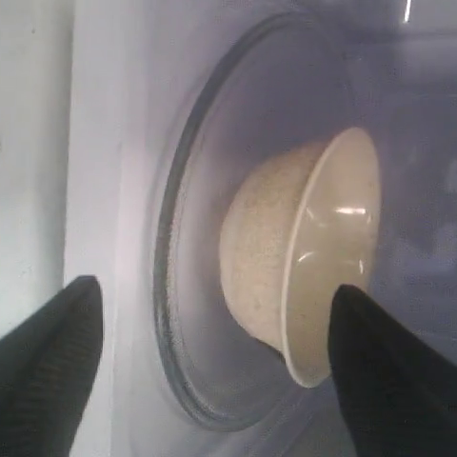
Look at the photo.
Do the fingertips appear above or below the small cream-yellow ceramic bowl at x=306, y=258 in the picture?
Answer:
Below.
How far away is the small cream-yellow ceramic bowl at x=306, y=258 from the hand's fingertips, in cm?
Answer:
14.6 cm.
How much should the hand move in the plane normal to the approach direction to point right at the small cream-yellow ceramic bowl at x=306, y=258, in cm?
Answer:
Right: 4.5 cm and down: 4.4 cm.
